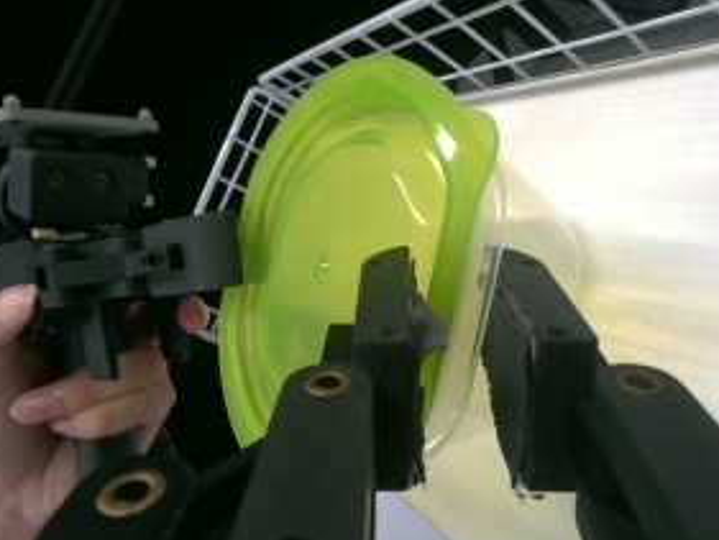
> What depth would a depth sensor at the camera report for pixel (640, 165) (centimetres)? Just the number.
15.2
> How far into the scene is pixel (638, 239), counting from the camera (centimetres)? Just the number.
14.7
> Tell me the distance from the camera to pixel (466, 316). (in centimetres) Just the number.
10.0
> I'd like to know the distance between pixel (290, 234) and pixel (190, 31). (in centimetres) Just the number.
89.2
> Distance to pixel (190, 31) exceeds distance to pixel (661, 415) by how much (centimetres)? Just the number.
87.7
